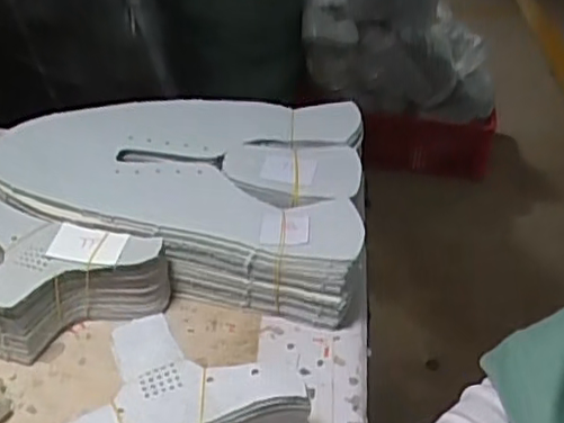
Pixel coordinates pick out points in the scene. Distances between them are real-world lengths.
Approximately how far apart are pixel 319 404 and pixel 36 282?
178mm

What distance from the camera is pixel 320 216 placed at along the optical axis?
49.6cm

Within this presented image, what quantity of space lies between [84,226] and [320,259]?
15.3 cm

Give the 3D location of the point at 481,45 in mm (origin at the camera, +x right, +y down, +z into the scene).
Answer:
(573, -478, 2038)

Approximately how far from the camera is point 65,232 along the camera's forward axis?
0.458 metres

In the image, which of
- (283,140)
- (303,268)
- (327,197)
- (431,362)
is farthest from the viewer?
(431,362)

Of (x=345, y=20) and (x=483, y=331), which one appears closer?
(x=483, y=331)

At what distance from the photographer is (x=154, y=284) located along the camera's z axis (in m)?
0.452

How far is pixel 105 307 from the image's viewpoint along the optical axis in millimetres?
459

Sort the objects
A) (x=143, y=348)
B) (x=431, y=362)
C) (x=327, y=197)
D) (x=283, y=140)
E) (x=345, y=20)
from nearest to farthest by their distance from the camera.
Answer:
1. (x=143, y=348)
2. (x=327, y=197)
3. (x=283, y=140)
4. (x=431, y=362)
5. (x=345, y=20)

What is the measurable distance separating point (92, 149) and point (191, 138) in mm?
73

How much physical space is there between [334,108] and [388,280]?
3.224 ft

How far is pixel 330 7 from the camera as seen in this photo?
1.831 meters

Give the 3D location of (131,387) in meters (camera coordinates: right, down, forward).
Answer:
(-0.076, 0.089, 0.366)

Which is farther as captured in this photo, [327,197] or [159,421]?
[327,197]

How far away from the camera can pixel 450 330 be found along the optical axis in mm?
1635

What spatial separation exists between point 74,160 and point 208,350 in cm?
18.1

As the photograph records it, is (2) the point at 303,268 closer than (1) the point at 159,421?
No

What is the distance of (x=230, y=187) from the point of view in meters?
0.506

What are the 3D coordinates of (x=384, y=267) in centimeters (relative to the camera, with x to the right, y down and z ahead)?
(22.1, 12.0, 153.8)

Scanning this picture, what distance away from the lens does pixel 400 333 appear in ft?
5.013

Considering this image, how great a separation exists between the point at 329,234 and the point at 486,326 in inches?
52.56

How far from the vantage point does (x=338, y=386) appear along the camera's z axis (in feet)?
1.400
